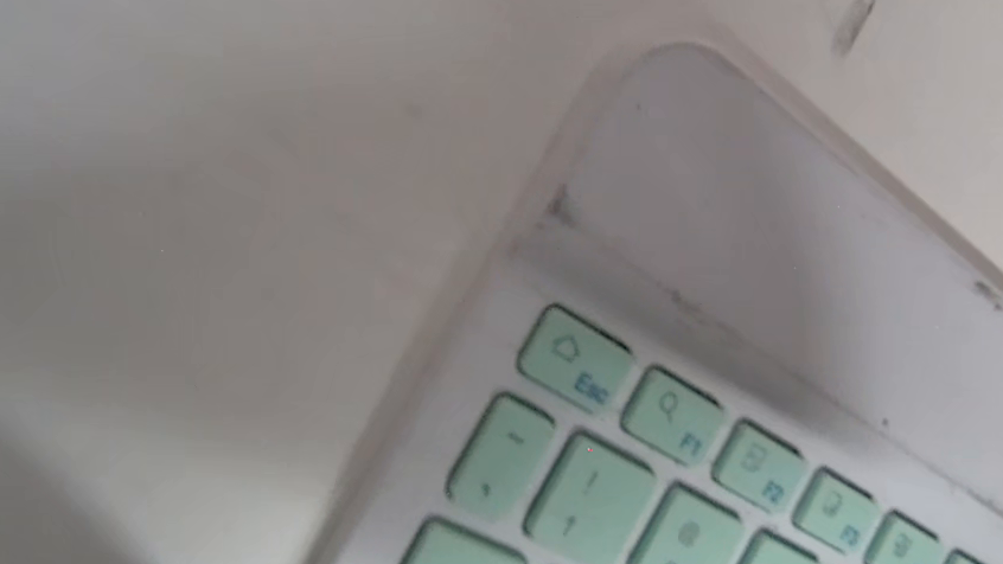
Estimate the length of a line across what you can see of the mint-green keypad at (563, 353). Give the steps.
True size ≈ 1.4 cm
Opposite edges: (531, 334), (619, 387)
Size in pixels = sqrt((619 - 531)^2 + (387 - 334)^2) = 103 px
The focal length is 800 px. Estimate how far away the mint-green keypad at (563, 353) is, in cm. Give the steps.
Distance = focal length * true size / size in pixels = 800 * 1.4 / 103 = 10.9 cm
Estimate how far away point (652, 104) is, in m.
0.10
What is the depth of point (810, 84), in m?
0.11
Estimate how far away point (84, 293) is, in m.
0.08
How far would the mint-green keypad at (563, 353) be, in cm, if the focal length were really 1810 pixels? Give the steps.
Distance = focal length * true size / size in pixels = 1810 * 1.4 / 103 = 24.6 cm
